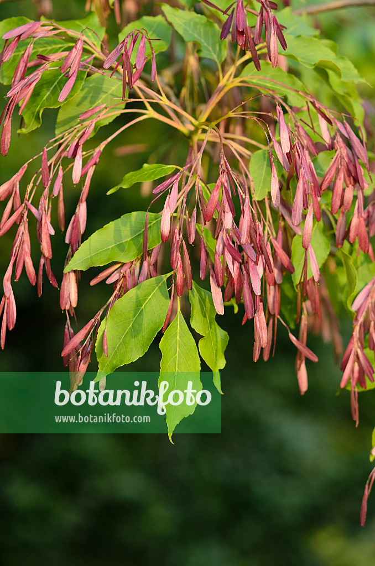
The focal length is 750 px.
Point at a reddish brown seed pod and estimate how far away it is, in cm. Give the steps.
Location: (215, 293)
Edge pixels: (209, 263), (220, 314)
Size in the image = √((220 - 209)² + (314 - 263)²) = 52 px
Real size ≈ 2.7 cm
Distance from the camera = focal length · real size / size in the image = 750 · 2.7 / 52 = 38.9 cm
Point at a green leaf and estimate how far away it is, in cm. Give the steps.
Location: (179, 367)
Edge pixels: (170, 438), (179, 308)
Size in the image = √((179 - 170)² + (438 - 308)²) = 130 px
Real size ≈ 6.8 cm
Distance from the camera = focal length · real size / size in the image = 750 · 6.8 / 130 = 39.2 cm
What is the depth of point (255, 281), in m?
0.389
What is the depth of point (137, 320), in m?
0.401
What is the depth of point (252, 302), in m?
0.392
